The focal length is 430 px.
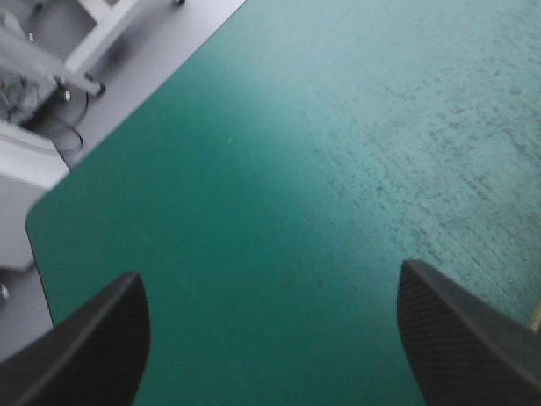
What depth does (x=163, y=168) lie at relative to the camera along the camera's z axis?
0.56 metres

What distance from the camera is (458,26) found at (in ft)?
1.42

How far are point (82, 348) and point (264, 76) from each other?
481mm

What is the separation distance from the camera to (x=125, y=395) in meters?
0.10

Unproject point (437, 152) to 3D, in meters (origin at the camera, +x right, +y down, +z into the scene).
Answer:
(0.158, -0.048, 0.412)

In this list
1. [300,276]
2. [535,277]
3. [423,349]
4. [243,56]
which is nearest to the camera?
[423,349]

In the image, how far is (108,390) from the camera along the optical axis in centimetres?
9.6

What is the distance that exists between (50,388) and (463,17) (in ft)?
1.56

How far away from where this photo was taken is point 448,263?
0.39 m

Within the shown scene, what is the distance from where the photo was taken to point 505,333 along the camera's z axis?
0.268 ft

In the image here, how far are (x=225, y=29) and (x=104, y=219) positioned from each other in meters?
0.30

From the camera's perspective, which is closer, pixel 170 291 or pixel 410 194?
pixel 410 194

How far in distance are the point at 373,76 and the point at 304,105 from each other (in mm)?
82

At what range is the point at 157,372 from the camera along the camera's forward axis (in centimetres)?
48.8

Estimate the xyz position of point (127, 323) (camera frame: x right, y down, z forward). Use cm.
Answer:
(-3.4, 2.9, 10.5)

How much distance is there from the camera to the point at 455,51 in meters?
0.43

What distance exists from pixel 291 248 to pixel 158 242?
0.587 ft

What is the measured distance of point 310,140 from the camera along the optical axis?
1.565ft

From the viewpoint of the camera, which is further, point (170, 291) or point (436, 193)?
point (170, 291)

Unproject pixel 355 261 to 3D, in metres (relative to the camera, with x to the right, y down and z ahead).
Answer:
(0.082, 0.056, 0.423)

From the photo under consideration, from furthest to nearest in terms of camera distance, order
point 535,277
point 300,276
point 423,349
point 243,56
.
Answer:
point 243,56, point 300,276, point 535,277, point 423,349

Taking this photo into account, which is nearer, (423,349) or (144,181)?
(423,349)

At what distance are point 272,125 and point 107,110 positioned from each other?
3.901ft
